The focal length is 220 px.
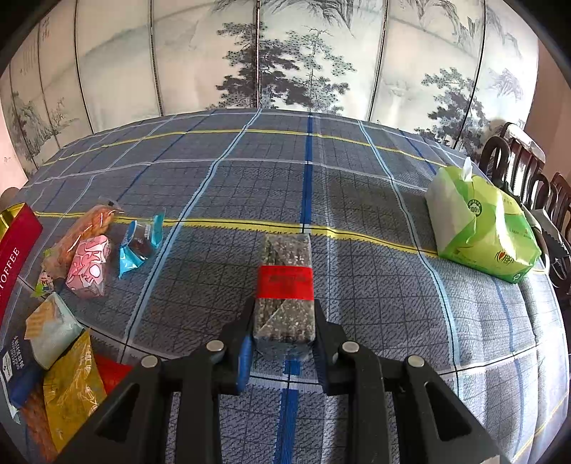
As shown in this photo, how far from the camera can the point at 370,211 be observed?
0.628 ft

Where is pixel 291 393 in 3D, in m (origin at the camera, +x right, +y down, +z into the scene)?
(0.005, 0.076, 0.096)

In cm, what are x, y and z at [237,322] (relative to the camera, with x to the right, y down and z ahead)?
(-2.0, 3.4, 9.3)

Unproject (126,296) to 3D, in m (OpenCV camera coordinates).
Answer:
(-0.110, 0.035, 0.126)

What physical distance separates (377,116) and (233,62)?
65.9 centimetres

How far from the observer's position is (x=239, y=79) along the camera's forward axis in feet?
2.225

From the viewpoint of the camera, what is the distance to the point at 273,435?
0.263ft

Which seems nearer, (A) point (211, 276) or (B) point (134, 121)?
(A) point (211, 276)

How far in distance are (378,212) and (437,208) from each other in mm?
65

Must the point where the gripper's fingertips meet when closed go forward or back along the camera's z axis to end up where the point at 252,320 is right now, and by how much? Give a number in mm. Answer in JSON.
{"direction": "back", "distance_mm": 35}

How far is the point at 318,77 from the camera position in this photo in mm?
670

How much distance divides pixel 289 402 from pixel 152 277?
12.1cm

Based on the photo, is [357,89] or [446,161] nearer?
[446,161]

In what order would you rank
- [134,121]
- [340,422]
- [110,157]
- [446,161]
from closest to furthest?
1. [340,422]
2. [110,157]
3. [446,161]
4. [134,121]

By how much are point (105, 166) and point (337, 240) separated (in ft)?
1.215

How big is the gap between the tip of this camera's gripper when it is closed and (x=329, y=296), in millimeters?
31

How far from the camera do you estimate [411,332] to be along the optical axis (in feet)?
0.365

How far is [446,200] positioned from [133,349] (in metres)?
0.272

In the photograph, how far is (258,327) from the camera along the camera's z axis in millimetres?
89

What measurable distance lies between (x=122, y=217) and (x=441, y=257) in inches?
12.00

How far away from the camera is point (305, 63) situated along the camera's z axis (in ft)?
2.041

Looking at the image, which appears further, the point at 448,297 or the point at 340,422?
the point at 448,297

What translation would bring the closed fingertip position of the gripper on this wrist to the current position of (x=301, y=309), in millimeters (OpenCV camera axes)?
(8, -9, -35)

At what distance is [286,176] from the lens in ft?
0.725

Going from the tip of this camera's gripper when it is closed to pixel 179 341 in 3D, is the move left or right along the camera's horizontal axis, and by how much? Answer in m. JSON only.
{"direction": "left", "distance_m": 0.061}

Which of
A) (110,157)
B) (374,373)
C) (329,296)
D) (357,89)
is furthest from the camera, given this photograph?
(357,89)

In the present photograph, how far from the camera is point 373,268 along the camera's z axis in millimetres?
148
